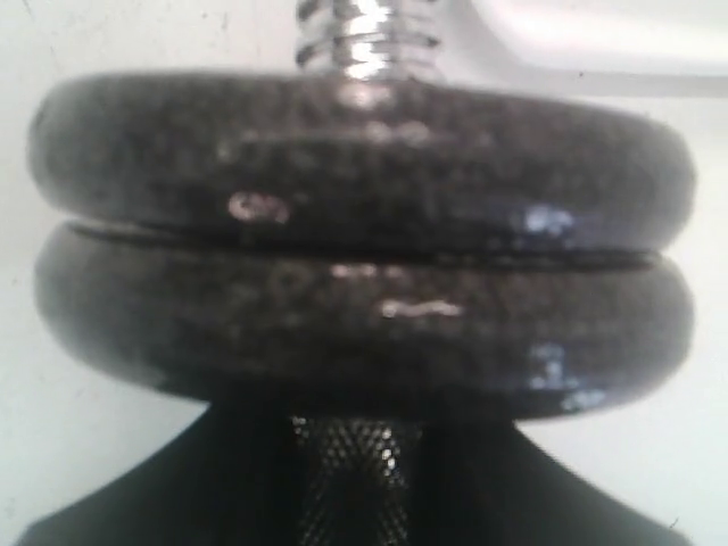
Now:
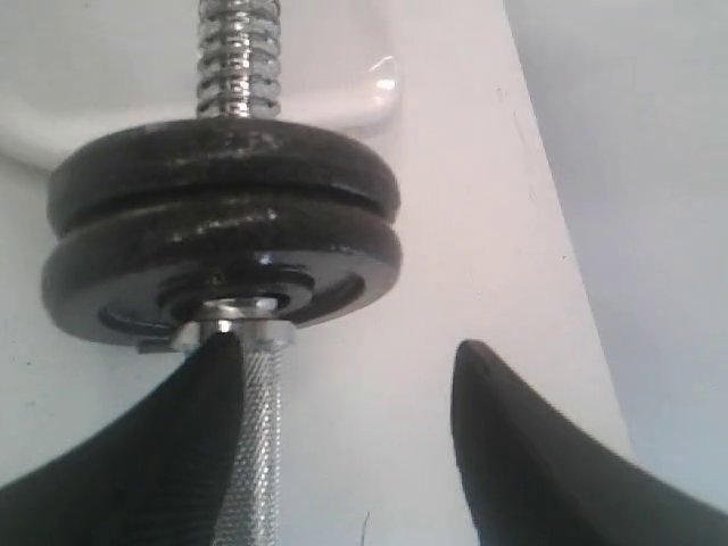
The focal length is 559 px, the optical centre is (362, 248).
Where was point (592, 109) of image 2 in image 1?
out of view
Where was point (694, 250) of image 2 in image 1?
out of view
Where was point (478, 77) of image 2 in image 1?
out of view
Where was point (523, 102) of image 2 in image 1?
out of view
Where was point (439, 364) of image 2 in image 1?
out of view
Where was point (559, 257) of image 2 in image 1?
out of view
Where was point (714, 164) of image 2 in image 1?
out of view
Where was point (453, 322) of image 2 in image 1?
out of view
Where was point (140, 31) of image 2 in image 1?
out of view
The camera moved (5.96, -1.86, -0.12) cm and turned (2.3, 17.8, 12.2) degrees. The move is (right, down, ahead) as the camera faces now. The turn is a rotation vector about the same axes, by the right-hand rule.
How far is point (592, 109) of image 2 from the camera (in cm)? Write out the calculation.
Match in image 1: out of view, so can't triangulate
Depth ≈ 43.3 cm
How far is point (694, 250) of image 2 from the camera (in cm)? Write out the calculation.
Match in image 1: out of view, so can't triangulate
Depth ≈ 41.0 cm
